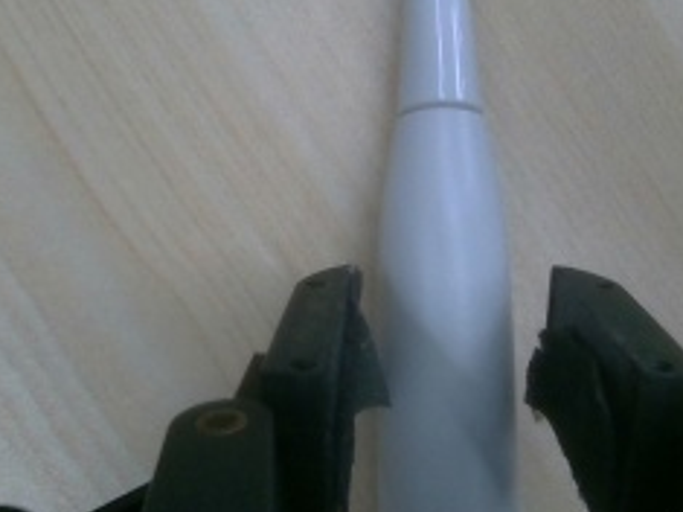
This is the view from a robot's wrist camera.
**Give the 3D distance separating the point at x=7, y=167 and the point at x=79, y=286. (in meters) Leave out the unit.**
0.026

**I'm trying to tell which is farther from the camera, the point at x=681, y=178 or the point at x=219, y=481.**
point at x=681, y=178

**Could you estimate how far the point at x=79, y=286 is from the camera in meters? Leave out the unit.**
0.125

